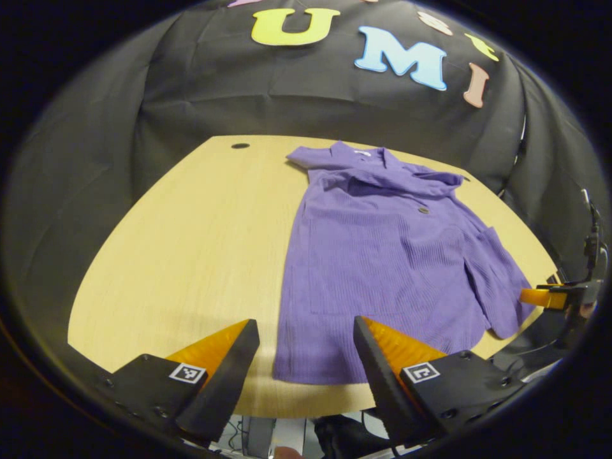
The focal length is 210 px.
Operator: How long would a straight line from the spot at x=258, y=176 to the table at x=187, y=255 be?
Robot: about 10.3 inches
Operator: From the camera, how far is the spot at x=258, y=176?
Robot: about 16.7 inches
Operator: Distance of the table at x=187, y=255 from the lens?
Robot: about 9.2 inches
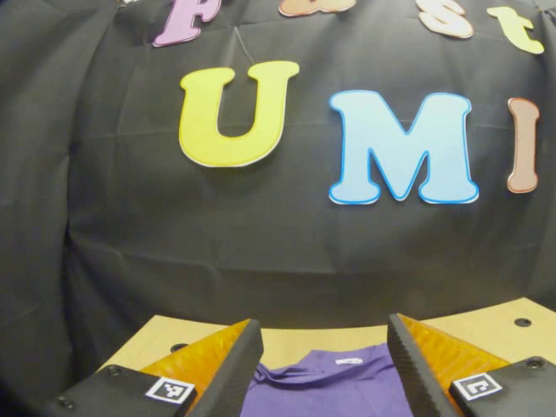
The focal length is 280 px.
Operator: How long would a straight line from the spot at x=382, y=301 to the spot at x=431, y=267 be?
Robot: about 6.8 inches
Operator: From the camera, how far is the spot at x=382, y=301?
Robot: about 25.9 inches
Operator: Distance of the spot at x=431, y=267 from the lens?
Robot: about 24.7 inches
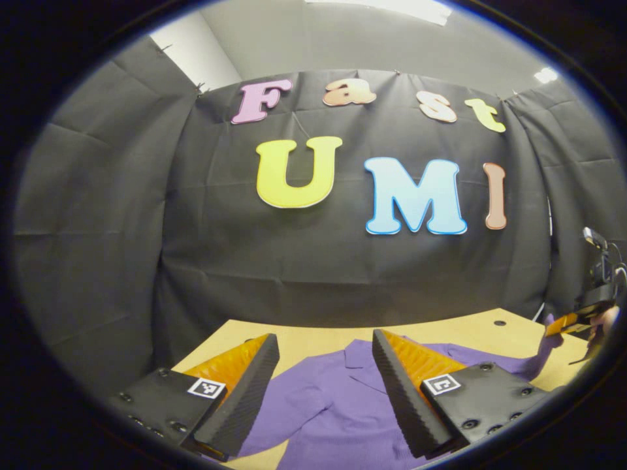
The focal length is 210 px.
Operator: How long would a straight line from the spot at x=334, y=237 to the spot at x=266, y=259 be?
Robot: about 10.8 inches
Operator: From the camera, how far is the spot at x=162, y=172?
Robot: about 34.1 inches
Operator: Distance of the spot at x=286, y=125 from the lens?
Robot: about 33.0 inches
